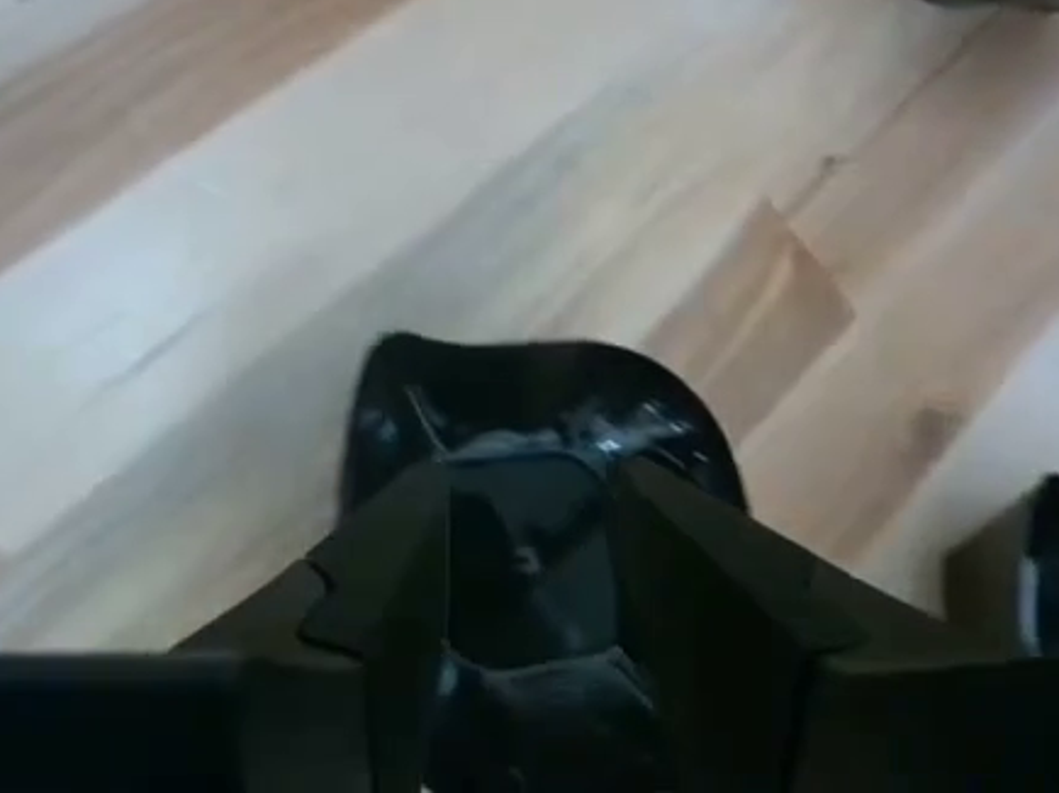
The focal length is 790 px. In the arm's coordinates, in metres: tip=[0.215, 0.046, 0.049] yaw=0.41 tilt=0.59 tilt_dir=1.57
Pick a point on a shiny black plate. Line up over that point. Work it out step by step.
Shiny black plate: at (519, 405)
Where the gripper would land: (477, 503)
Error right in the image: about 0.008 m
Error up in the image: about 0.018 m
Image right, in the arm's axes = (cos(yaw), sin(yaw)) = (cos(0.41), sin(0.41)) = (0.917, 0.399)
Image up, in the arm's axes = (-sin(yaw), cos(yaw)) = (-0.399, 0.917)
Move = error right * image right + error up * image up = 0.008 * (0.917, 0.399) + 0.018 * (-0.399, 0.917) = (0.000, 0.020) m
Goal = tip + move = (0.215, 0.046) + (0.000, 0.020) = (0.215, 0.066) m
Length of the move = sqrt(0.000^2 + 0.020^2) = 0.02000 m
Lined up to begin with (within 0.02 m)? 0.02000 >= 0.02, so no
